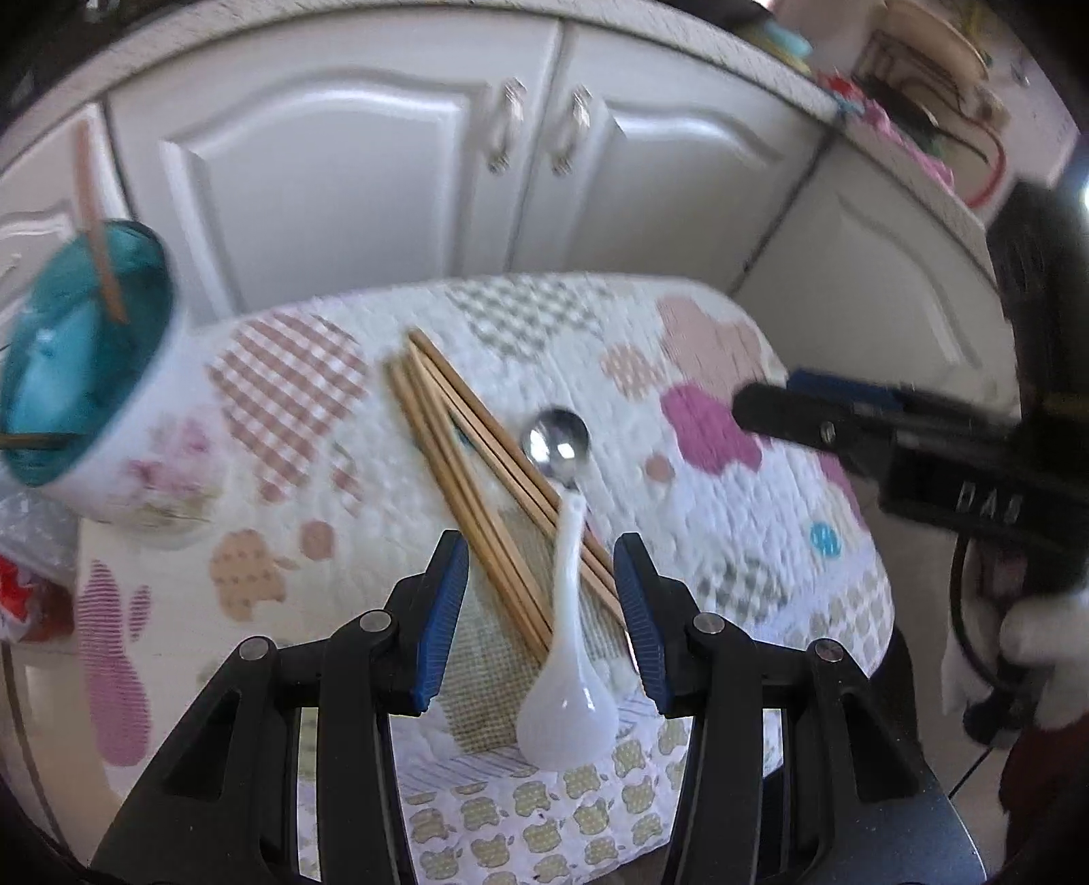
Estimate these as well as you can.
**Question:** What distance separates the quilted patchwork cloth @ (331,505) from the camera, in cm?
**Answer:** The depth is 20.4 cm.

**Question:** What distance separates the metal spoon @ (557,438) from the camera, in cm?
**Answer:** The depth is 23.9 cm.

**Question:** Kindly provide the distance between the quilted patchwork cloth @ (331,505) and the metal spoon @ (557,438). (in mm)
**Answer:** Just about 132 mm.

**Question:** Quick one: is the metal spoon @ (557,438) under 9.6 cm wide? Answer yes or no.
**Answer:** yes

